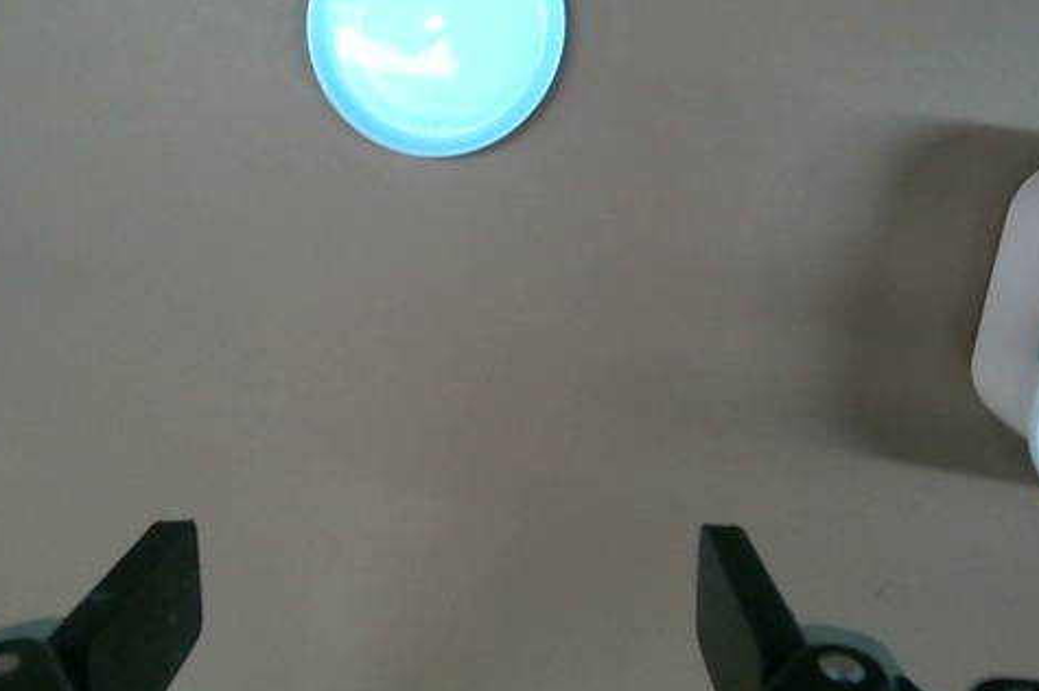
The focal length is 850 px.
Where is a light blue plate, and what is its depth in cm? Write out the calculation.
Location: (438, 12)
Edges: (309, 24), (565, 24)
Span in the image = 565 - 309 = 256 px
Actual span ≈ 18.6 cm
Distance = focal length × actual span / span in the image = 850 × 18.6 / 256 = 61.8 cm
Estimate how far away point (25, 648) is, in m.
0.11
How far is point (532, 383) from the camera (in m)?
0.65
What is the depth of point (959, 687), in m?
0.66
